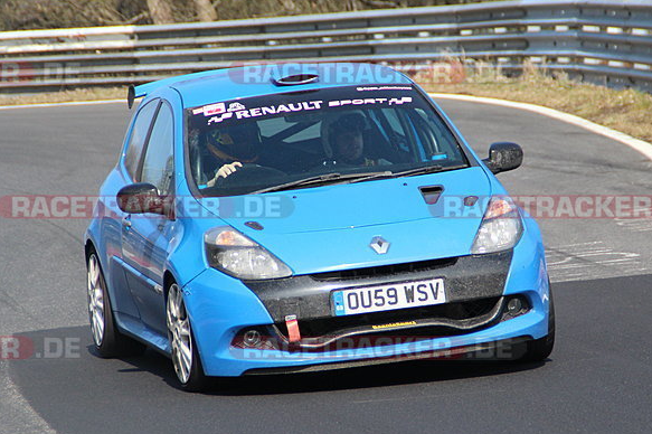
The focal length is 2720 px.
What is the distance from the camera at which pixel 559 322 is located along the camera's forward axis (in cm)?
1511

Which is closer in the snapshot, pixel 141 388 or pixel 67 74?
pixel 141 388

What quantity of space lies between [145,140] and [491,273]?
4042 mm

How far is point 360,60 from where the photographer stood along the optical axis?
47.7 meters

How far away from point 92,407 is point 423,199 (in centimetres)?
188

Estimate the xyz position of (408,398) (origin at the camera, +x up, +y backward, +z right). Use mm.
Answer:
(-817, -12209, 372)

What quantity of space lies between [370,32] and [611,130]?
17.0 m

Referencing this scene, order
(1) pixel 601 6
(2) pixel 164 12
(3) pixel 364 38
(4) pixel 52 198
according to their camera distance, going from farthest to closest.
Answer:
(2) pixel 164 12 → (3) pixel 364 38 → (1) pixel 601 6 → (4) pixel 52 198

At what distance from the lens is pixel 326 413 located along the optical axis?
1191 cm

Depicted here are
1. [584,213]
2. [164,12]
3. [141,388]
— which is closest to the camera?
[141,388]

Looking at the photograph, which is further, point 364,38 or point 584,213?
point 364,38

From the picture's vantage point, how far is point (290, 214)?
1298 centimetres

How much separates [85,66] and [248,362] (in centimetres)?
4232

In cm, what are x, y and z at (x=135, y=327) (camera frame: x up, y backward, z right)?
(-61, -1503, -105)

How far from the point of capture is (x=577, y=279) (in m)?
17.6

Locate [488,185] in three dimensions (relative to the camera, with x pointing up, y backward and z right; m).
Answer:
(0.16, -13.74, 0.82)

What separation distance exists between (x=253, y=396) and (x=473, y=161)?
2246mm

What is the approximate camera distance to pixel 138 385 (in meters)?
14.0

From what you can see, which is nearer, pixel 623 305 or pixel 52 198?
pixel 623 305

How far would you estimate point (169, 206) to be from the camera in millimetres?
13907

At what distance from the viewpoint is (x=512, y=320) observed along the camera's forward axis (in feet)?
41.5

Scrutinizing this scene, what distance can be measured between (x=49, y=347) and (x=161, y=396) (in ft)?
10.4

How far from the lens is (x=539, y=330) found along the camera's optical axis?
1281 centimetres
